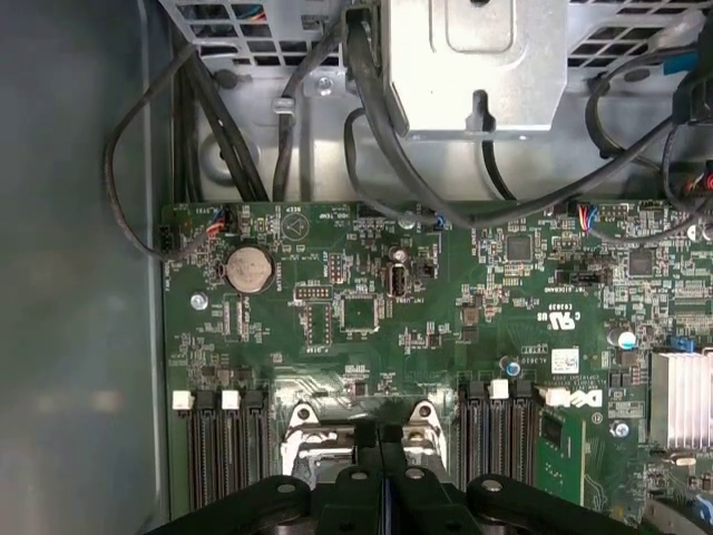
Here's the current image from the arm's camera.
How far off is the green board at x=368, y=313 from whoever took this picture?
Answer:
~0.202 m.
